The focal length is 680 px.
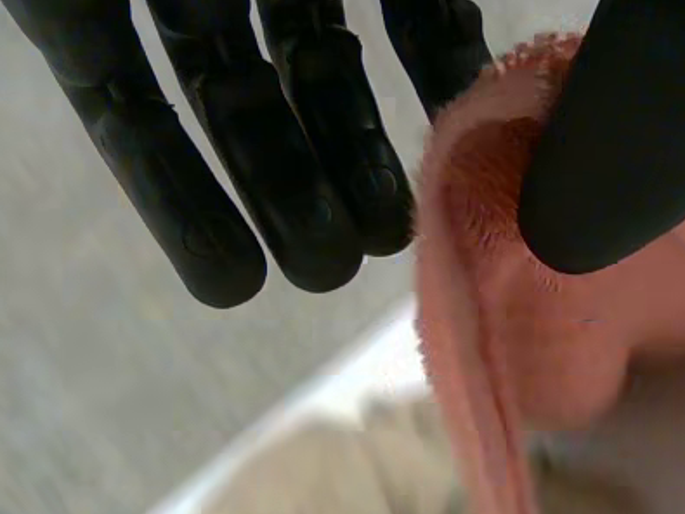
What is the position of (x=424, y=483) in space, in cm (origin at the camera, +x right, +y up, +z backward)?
(3.9, -10.8, -31.5)

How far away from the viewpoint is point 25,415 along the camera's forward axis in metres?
0.579

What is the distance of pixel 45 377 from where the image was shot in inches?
22.88

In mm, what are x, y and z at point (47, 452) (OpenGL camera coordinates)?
(-248, -166, -585)

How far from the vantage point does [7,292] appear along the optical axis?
1.864ft

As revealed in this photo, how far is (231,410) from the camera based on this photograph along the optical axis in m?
0.630

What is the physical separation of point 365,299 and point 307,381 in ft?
0.313

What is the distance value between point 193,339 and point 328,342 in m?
0.125

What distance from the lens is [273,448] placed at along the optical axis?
1.393 feet

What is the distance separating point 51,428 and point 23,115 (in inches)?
10.09

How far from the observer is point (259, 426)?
2.093 feet

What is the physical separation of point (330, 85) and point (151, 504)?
56.9 centimetres

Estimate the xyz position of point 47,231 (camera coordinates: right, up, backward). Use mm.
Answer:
(-238, 19, -574)

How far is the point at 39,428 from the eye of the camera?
58.2 centimetres

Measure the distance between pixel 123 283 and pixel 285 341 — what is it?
151mm

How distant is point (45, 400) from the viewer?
582 mm

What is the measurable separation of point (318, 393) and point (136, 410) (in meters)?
0.160

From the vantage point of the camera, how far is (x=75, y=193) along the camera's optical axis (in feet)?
1.898
